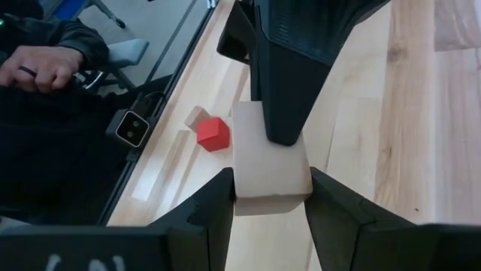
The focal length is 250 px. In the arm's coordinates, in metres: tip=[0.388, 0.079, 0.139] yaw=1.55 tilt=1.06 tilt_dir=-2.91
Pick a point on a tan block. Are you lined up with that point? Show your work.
Tan block: pixel (271, 169)
Where the gripper would land if lowered straight down: (267, 178)
Gap right in the picture ≈ 0.006 m
Gap up in the picture ≈ -0.004 m
Picture right, in the arm's axes = (cos(yaw), sin(yaw)) = (cos(1.55), sin(1.55)) = (0.021, 1.000)
Picture up, in the arm's axes = (-sin(yaw), cos(yaw)) = (-1.000, 0.021)
Move = gap right × picture right + gap up × picture up = 0.006 × (0.021, 1.000) + (-0.004) × (-1.000, 0.021) = (0.004, 0.006) m
Target = tip + move = (0.388, 0.079) + (0.004, 0.006) = (0.392, 0.085) m
Distance to move = √(0.004² + 0.006²) = 0.007 m
Lined up (within 0.02 m)? 0.007 < 0.02, so yes
